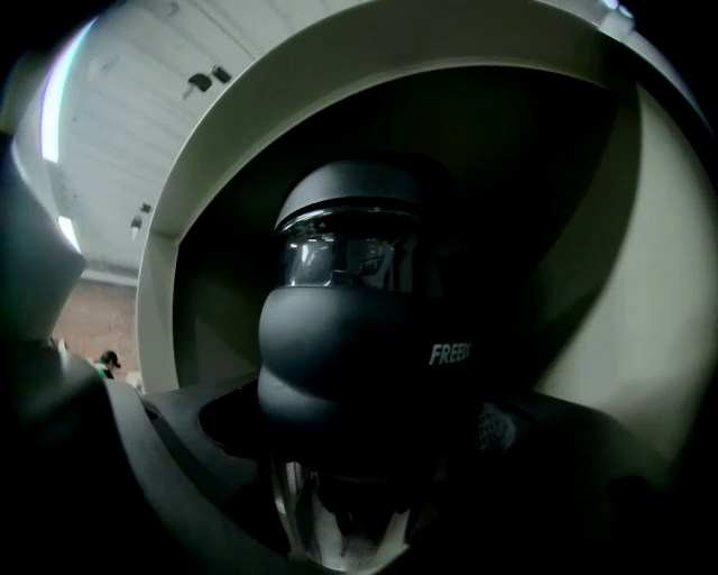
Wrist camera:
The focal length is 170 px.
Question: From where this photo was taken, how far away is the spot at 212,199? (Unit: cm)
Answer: 6.6cm

